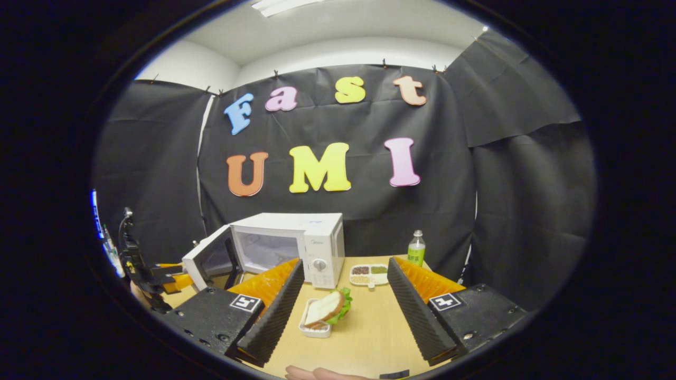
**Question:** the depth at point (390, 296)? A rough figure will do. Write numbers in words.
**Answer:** Forty-three centimetres

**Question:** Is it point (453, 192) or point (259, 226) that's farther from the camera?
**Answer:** Point (453, 192)

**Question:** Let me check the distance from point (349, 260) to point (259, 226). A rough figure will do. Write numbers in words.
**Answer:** Forty-five centimetres

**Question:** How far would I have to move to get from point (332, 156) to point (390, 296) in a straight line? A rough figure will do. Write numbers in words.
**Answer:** Eighty-one centimetres

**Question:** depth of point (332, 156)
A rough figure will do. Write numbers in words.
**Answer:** Ninety-two centimetres

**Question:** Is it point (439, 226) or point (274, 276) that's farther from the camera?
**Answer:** Point (439, 226)

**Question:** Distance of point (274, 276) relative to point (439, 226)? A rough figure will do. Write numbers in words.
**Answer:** Ninety-two centimetres

